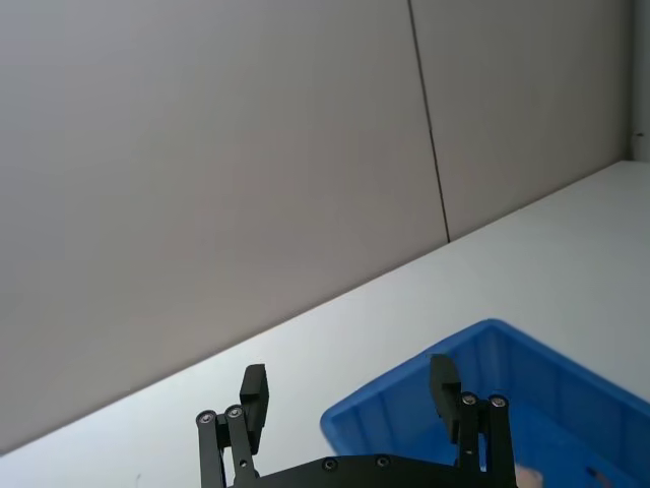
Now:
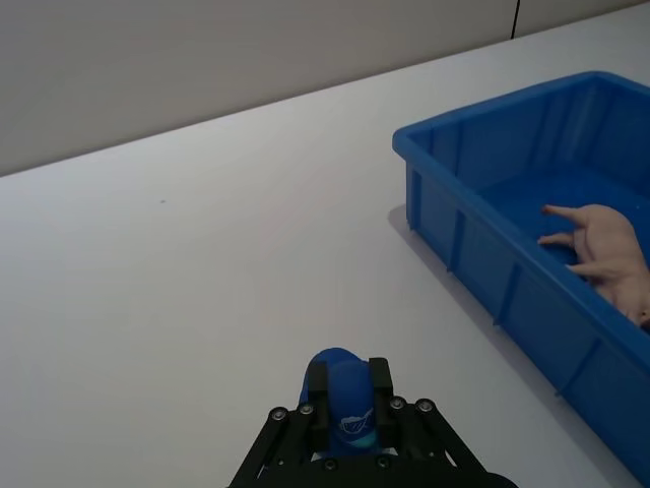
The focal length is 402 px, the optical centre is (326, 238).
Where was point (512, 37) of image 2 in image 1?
[448, 240]
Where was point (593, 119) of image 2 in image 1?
[502, 356]
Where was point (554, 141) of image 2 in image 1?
[475, 378]
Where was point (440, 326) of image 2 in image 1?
out of view
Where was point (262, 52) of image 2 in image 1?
[235, 301]
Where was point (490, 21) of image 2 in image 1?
[428, 233]
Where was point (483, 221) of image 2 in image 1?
out of view
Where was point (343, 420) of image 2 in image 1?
out of view
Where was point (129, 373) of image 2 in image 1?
out of view
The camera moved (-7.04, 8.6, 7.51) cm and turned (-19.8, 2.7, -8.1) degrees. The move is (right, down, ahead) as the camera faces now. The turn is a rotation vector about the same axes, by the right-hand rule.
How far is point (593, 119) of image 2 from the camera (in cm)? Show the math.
In image 1: (502, 356)
Lens distortion: small
Corrected for the turn = (502, 356) rotated by (19.8, -2.7, 8.1) degrees = (465, 234)
Shift in x = 465 - 593 = -128 px
Pixels from centre = 465 - 326 = 139 px
Depth = (focal length * move right - pixels from centre * move ahead) / shift = (402 * (-7.04) - 139 * 7.51) / (-128) = (-2830.08 - 1043.89) / (-128) = -3873.97 / (-128) = 30.3 cm
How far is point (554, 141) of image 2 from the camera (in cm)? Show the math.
In image 1: (475, 378)
Lens distortion: small
Corrected for the turn = (475, 378) rotated by (19.8, -2.7, 8.1) degrees = (435, 250)
Shift in x = 435 - 554 = -119 px
Pixels from centre = 435 - 326 = 109 px
Depth = (focal length * move right - pixels from centre * move ahead) / shift = (402 * (-7.04) - 109 * 7.51) / (-119) = (-2830.08 - 818.59) / (-119) = -3648.67 / (-119) = 30.7 cm
